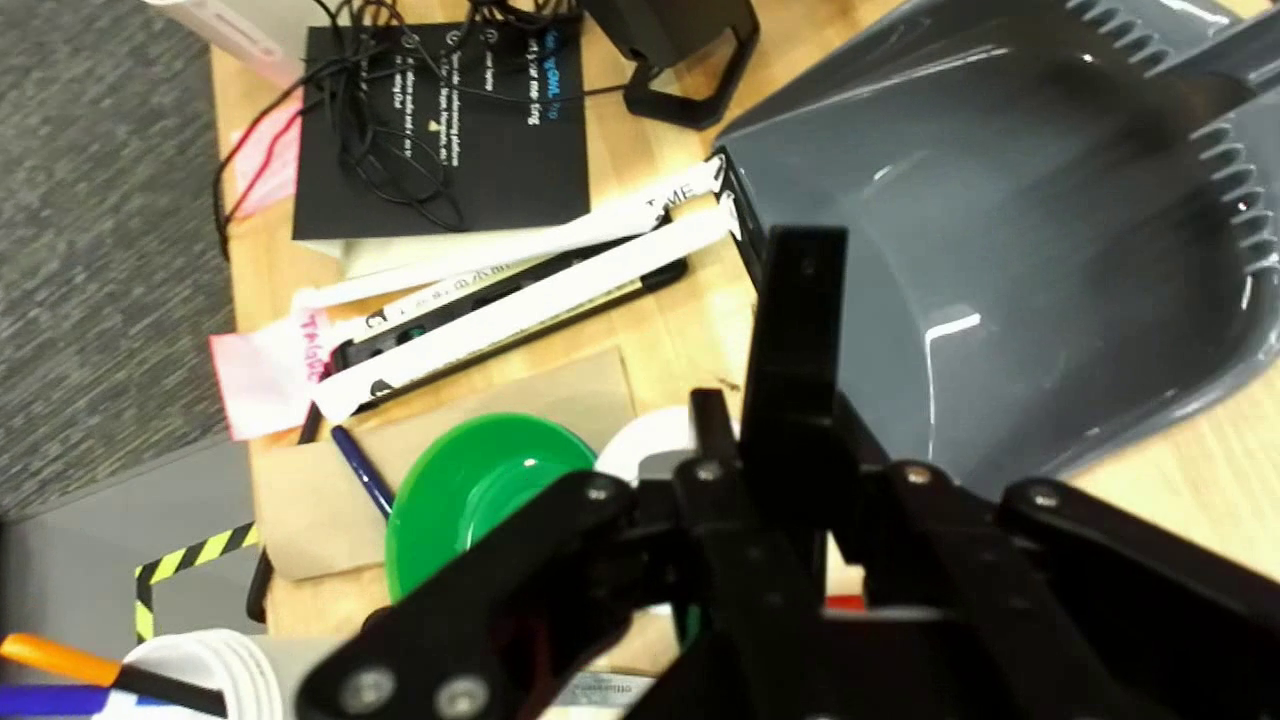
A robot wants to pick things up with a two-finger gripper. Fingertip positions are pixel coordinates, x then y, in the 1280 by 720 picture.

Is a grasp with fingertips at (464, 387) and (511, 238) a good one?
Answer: Yes

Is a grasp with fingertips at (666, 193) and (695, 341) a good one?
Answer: No

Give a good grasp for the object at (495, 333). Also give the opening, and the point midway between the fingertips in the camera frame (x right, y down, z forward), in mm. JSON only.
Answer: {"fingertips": [[496, 239], [500, 370]], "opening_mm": 79, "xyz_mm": [-80, -32, 413]}

